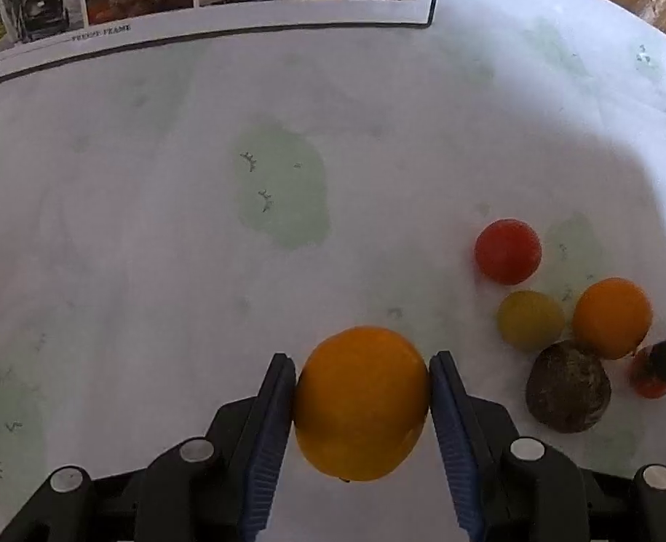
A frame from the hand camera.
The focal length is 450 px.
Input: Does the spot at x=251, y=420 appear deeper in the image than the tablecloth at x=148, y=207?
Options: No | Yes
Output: No
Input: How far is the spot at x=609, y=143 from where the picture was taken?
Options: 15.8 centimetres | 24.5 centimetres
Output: 24.5 centimetres
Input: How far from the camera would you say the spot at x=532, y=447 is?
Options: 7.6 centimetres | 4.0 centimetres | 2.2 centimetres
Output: 7.6 centimetres
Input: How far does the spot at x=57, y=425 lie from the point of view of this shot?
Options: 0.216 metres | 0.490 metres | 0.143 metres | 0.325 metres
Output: 0.143 metres
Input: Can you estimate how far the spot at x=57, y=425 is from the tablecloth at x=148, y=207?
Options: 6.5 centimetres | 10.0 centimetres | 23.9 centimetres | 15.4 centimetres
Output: 10.0 centimetres
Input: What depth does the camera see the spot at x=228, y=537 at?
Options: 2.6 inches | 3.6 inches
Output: 2.6 inches
